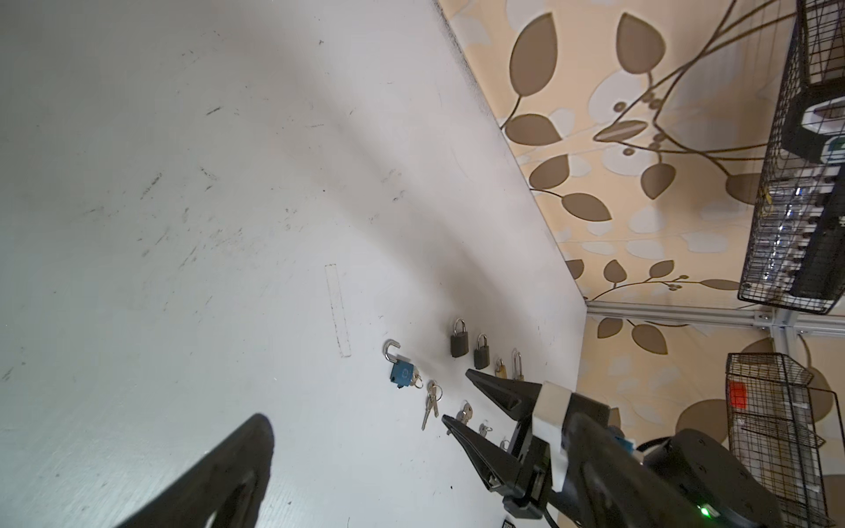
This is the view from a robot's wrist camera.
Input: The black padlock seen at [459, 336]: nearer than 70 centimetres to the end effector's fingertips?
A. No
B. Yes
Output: B. Yes
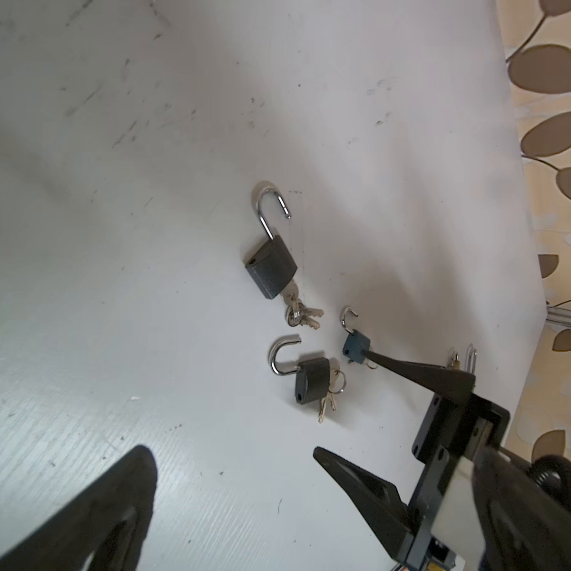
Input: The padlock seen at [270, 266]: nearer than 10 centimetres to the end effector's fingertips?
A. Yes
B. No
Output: B. No
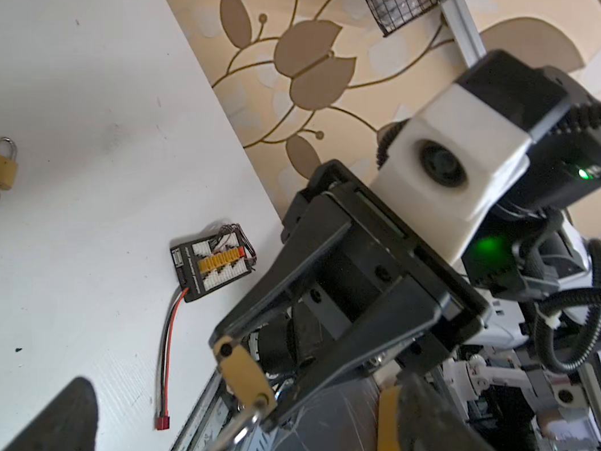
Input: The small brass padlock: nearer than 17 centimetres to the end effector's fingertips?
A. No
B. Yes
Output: A. No
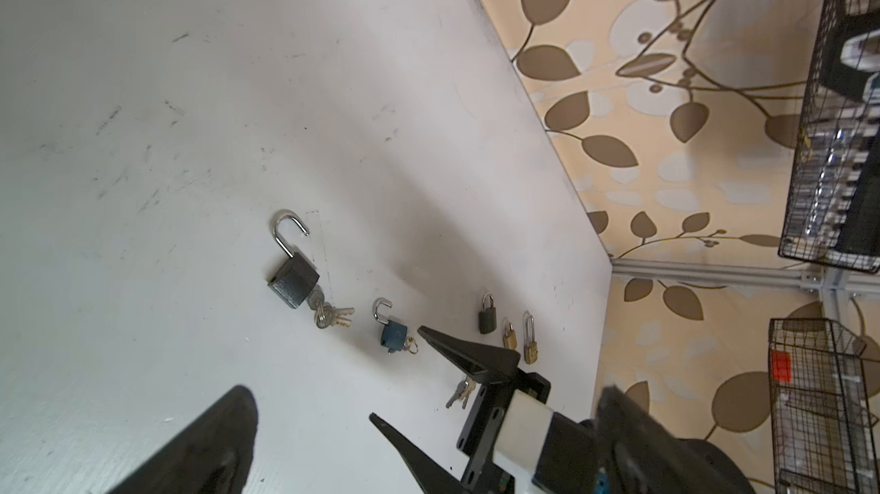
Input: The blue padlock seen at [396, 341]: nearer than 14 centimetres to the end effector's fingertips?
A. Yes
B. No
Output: B. No
